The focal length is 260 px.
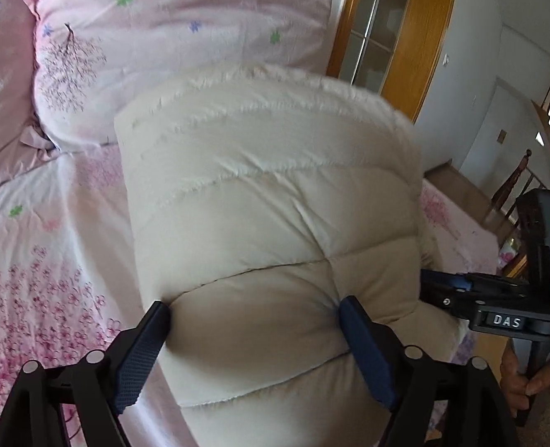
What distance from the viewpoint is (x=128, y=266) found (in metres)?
0.181

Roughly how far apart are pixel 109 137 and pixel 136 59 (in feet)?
0.402

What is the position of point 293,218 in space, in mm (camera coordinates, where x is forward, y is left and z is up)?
(114, -8, 2)

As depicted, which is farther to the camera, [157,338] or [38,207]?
[38,207]

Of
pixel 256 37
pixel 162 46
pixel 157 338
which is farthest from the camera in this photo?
pixel 256 37

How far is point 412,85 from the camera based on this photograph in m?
1.253

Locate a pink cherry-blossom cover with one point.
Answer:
(21, 280)

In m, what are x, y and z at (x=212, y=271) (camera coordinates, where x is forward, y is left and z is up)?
(0.106, 0.027, -0.020)

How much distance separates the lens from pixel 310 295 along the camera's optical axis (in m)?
0.106

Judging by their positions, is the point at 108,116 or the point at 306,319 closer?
the point at 306,319

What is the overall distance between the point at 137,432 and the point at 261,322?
11.3cm

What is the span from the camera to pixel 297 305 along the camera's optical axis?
4.01 inches

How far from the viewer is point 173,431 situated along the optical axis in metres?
0.103

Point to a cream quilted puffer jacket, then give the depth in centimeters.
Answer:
(269,214), 11.3 centimeters

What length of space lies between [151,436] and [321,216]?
6.33 inches

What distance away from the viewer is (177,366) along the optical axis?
0.312 ft

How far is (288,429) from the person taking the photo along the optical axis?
0.074 metres

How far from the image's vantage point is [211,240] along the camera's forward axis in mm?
109

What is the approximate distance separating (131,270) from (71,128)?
0.263m
